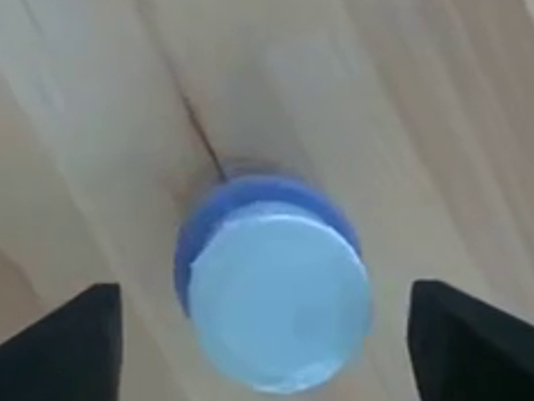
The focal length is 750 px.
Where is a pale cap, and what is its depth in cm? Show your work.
Position in the image: (270, 296)
Opposite edges: (190, 320), (359, 245)
Size in the image = sqrt((359 - 190)^2 + (320 - 245)^2) = 185 px
Actual size: about 2.7 cm
Distance from the camera = focal length * actual size / size in the image = 750 * 2.7 / 185 = 10.9 cm
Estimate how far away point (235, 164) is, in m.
0.192
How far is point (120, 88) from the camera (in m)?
0.191
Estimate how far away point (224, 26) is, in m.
0.189
